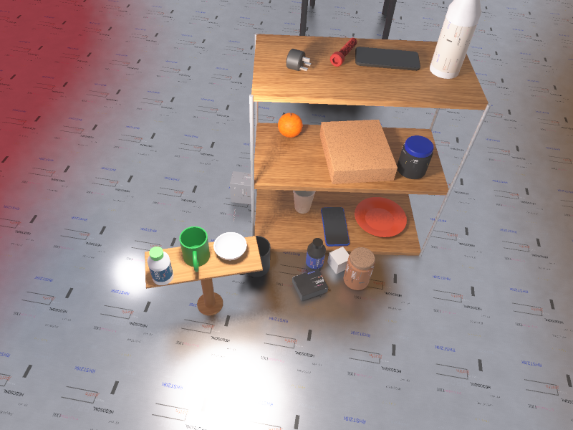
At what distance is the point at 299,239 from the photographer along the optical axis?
147.6 centimetres

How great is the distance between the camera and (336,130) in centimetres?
131.1

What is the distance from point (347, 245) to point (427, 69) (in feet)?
1.90

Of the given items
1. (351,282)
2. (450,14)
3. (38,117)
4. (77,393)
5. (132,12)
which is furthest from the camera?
(132,12)

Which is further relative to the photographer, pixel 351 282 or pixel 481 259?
pixel 481 259

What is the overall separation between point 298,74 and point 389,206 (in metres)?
0.65

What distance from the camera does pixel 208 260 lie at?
3.811 ft

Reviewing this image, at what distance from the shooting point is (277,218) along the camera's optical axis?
1.52 meters

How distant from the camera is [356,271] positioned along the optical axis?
1308 millimetres

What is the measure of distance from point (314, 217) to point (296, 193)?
96 millimetres

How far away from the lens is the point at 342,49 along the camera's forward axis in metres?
1.10

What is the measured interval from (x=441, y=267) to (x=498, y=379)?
35.3cm

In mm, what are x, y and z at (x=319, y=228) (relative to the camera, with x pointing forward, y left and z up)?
(1507, -106, -42)

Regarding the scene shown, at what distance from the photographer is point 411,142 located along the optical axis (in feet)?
4.01

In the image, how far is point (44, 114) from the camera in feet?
5.99

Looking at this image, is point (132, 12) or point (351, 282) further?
point (132, 12)

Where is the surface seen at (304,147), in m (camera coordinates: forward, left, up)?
(1.334, -0.052, 0.191)
